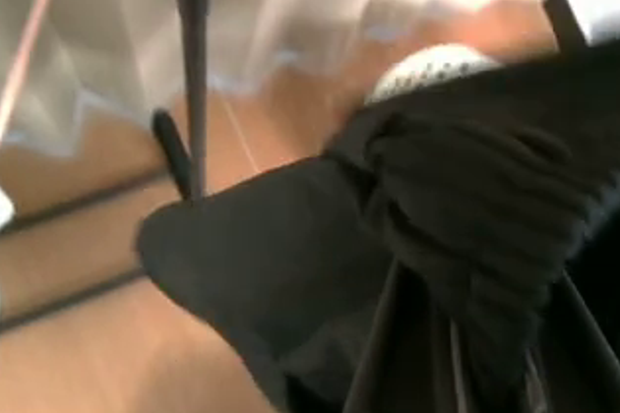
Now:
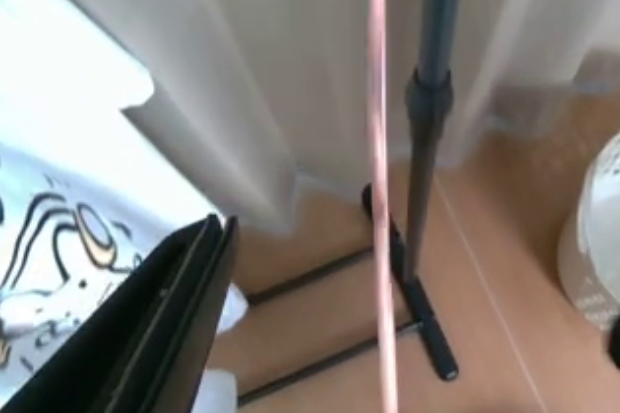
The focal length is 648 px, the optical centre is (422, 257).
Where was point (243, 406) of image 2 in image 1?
[12, 330]
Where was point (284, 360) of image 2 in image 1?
[61, 283]
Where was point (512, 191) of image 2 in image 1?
[304, 126]
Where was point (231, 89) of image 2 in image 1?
out of view
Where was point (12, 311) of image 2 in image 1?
out of view
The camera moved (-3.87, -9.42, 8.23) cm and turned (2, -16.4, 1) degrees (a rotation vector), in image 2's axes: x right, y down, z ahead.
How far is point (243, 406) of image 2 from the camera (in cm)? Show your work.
In image 1: (12, 330)
Lens distortion: small
With the camera's turn undone = (12, 330) rotated by (-2, 16.4, -1) degrees = (237, 348)
Parallax in y = 348 - 406 = -58 px
Pixels from centre = 348 - 257 = 91 px
Depth = (focal length * move down - pixels from centre * move ahead) / parallax = (648 * (-9.42) - 91 * 8.23) / (-58) = (-6104.16 - 748.93) / (-58) = -6853.09 / (-58) = 118.2 cm
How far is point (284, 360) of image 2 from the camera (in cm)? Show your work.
In image 1: (61, 283)
Lens distortion: small
With the camera's turn undone = (61, 283) rotated by (-2, 16.4, -1) degrees = (276, 306)
Parallax in y = 306 - 360 = -54 px
Pixels from centre = 306 - 257 = 49 px
Depth = (focal length * move down - pixels from centre * move ahead) / parallax = (648 * (-9.42) - 49 * 8.23) / (-54) = (-6104.16 - 403.27) / (-54) = -6507.43 / (-54) = 120.5 cm
